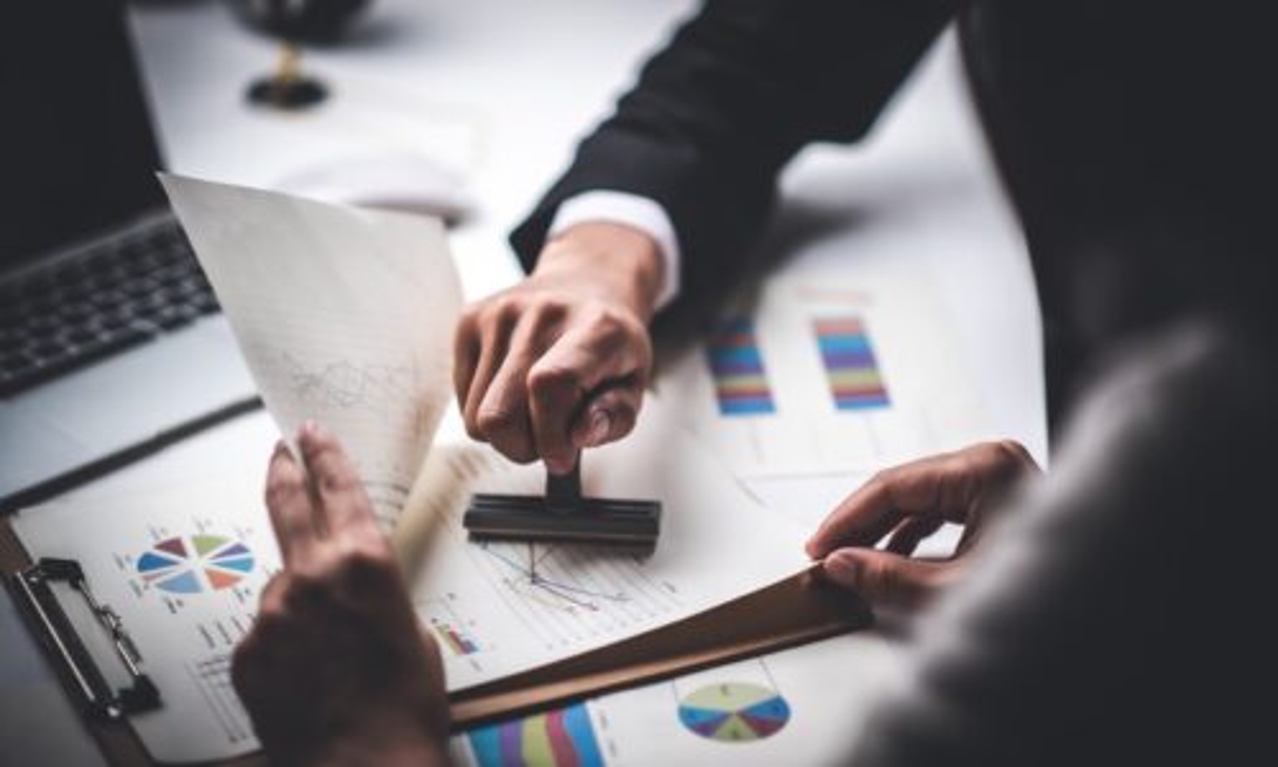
Say how much deeper the white shirt cuff near [632, 218] sits than the white paper document near [576, 579].
1. 182 millimeters 2. 91 millimeters 3. 364 millimeters
=> 1.
Say how much deeper the document with graphs near [333, 318] sits than the spot at pixel [1182, 147].
1. 316 millimeters 2. 551 millimeters 3. 181 millimeters
=> 3.
Guess how far the spot at pixel [512, 318] is from the lens.
1. 2860 millimeters 2. 394 millimeters 3. 762 millimeters 4. 1477 millimeters
=> 3.
Looking at this photo, what's the depth of the metal clipboard clip near [75, 643]?
1. 1426 millimeters 2. 668 millimeters
=> 2.
How far into the scene is the spot at pixel [129, 589], counting from the camera?
1. 99 millimeters 2. 697 millimeters 3. 363 millimeters 4. 190 millimeters
=> 2.
How far does the camera sit from the spot at pixel [607, 658]?
1. 190 millimeters 2. 356 millimeters 3. 1254 millimeters 4. 668 millimeters
=> 4.
how far is it the spot at pixel [1182, 147] to the document with graphs near [333, 318]
1. 912 millimeters 2. 393 millimeters 3. 598 millimeters
=> 2.
